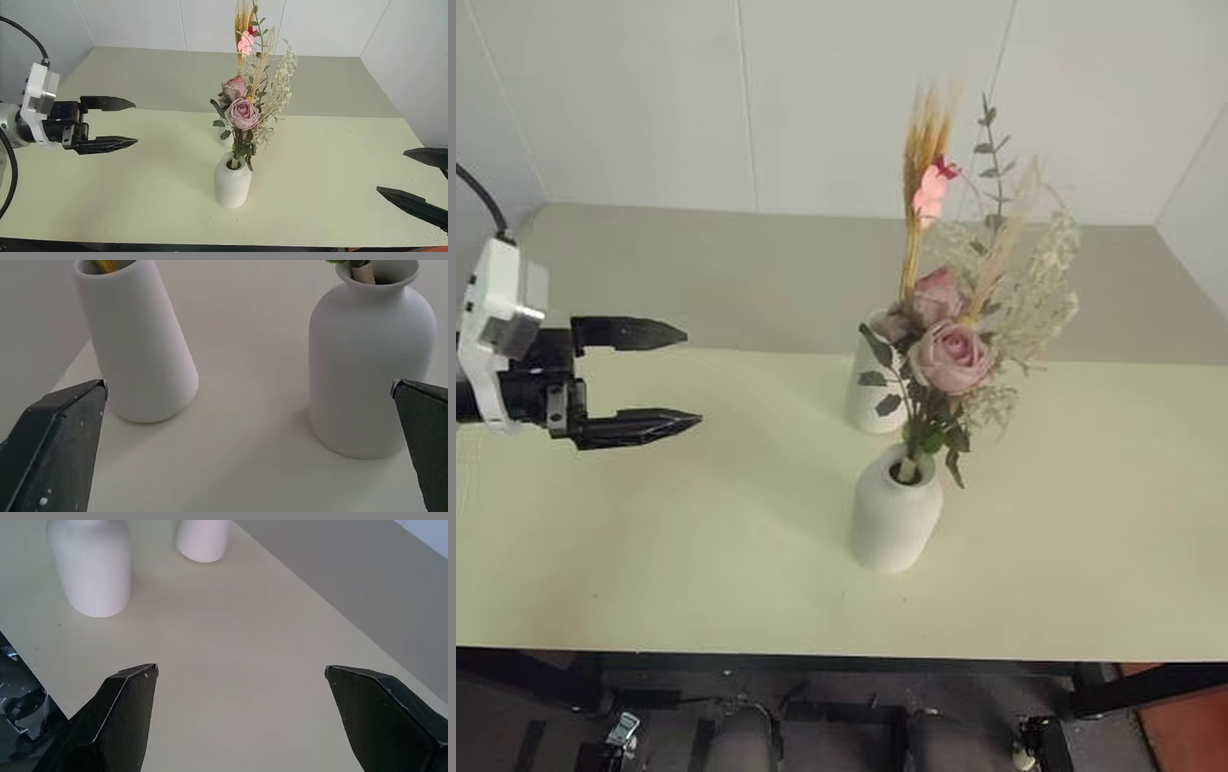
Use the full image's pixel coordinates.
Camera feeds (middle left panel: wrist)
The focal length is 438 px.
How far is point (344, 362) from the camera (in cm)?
25.9
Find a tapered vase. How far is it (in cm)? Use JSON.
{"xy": [135, 333], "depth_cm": 32.1}
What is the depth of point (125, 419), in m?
0.386
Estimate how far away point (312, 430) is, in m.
0.343
